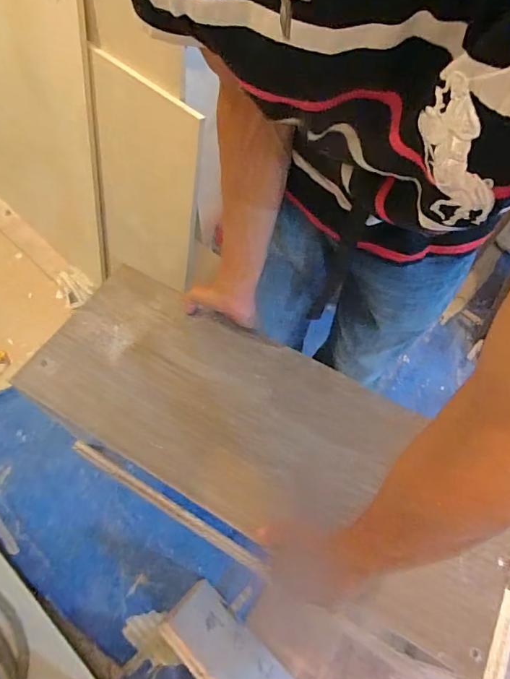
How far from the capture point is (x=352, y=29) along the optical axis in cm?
18.7

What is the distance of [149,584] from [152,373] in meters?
0.663

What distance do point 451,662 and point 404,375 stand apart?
870 mm

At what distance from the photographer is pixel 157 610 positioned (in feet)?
3.322

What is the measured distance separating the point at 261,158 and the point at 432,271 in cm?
25.8

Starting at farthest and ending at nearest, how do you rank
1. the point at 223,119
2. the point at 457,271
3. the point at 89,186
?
the point at 89,186 > the point at 457,271 > the point at 223,119

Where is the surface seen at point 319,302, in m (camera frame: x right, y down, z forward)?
(0.103, -0.060, 0.690)

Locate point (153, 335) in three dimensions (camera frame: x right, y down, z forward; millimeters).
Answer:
(-157, -7, 685)

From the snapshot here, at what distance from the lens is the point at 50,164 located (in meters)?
1.234

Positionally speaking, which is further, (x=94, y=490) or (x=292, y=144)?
(x=94, y=490)

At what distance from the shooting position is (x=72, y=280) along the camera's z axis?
140.4cm

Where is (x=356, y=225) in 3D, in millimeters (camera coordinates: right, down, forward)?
(114, -129, 481)

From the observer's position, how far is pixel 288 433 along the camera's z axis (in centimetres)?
62.1

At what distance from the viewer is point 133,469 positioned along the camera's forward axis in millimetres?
794

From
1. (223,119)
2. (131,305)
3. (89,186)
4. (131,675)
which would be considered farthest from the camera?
(89,186)

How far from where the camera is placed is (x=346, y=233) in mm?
493

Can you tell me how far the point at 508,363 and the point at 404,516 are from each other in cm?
14.8

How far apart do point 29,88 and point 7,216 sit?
0.564 metres

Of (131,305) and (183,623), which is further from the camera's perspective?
(183,623)

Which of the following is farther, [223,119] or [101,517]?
[101,517]

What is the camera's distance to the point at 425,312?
598mm

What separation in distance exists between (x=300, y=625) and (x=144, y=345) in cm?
78.8

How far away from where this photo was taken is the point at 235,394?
25.34 inches
